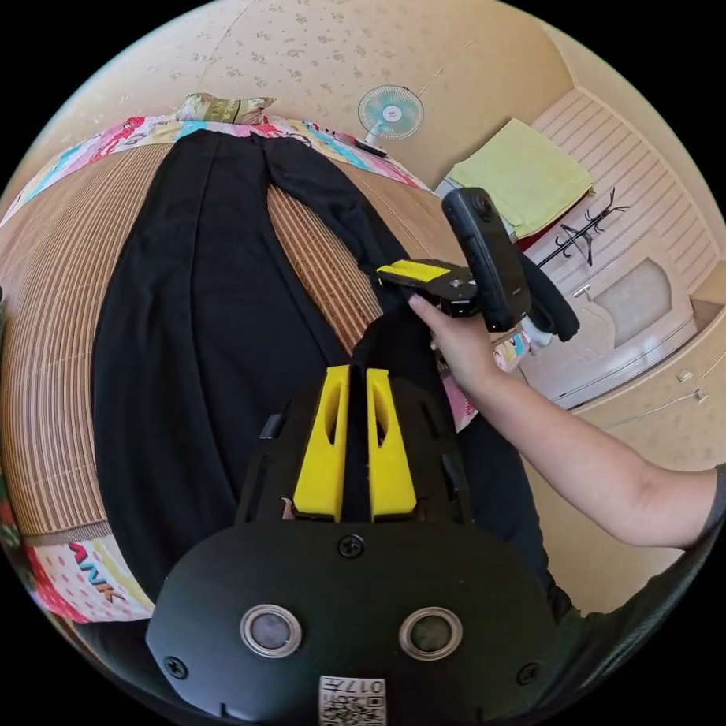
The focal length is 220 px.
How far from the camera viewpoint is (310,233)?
343 mm

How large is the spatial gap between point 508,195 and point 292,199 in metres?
2.149

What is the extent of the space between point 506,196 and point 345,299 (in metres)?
2.247

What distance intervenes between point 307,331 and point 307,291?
0.212ft

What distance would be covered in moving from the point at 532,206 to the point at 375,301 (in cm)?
218.7

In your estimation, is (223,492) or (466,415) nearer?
(223,492)

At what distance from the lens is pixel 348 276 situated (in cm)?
33.3

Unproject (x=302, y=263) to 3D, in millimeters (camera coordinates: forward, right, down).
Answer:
(301, -88, -145)

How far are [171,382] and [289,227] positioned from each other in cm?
30.4

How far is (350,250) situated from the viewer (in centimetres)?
36.4

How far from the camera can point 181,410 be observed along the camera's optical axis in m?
0.149

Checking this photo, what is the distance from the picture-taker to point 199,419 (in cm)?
15.4

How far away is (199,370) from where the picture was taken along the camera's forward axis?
6.75 inches

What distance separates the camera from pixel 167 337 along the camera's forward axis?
16.6cm

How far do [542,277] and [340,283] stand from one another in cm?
76.9

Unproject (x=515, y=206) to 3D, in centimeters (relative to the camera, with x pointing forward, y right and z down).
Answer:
(141.4, 134.9, -140.5)

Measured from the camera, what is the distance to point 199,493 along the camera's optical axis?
0.126 metres

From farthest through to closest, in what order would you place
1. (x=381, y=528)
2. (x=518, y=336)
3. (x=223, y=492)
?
(x=518, y=336) → (x=223, y=492) → (x=381, y=528)

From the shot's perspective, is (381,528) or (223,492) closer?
(381,528)

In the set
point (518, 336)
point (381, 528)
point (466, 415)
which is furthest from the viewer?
point (518, 336)

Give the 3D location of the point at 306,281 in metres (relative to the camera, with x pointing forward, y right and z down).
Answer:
(0.288, -0.077, -0.112)

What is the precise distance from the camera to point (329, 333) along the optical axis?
0.254 m

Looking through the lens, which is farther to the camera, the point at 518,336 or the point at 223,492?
the point at 518,336
